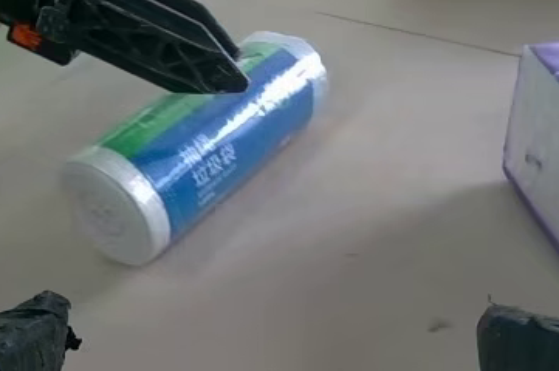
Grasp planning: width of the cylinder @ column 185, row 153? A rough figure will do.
About 5 centimetres across.
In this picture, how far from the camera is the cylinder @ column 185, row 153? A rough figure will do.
That's 27 centimetres.
